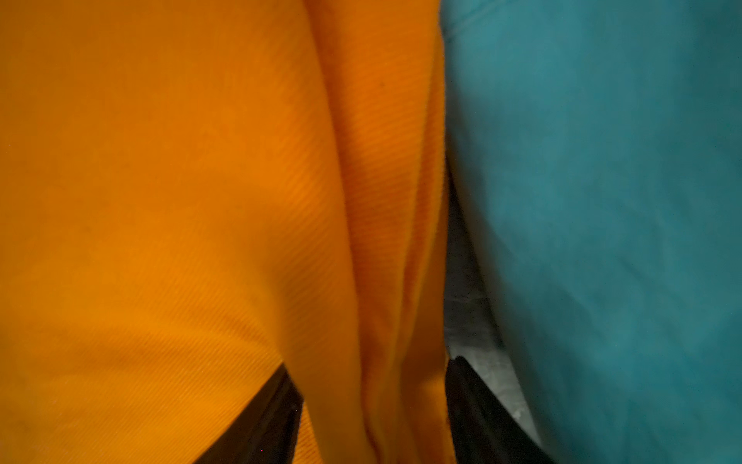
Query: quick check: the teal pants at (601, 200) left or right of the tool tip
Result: right
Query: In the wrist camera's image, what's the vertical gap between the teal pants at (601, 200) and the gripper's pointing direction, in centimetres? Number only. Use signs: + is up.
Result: +6.6
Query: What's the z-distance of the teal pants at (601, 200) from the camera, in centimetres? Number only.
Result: 6.0
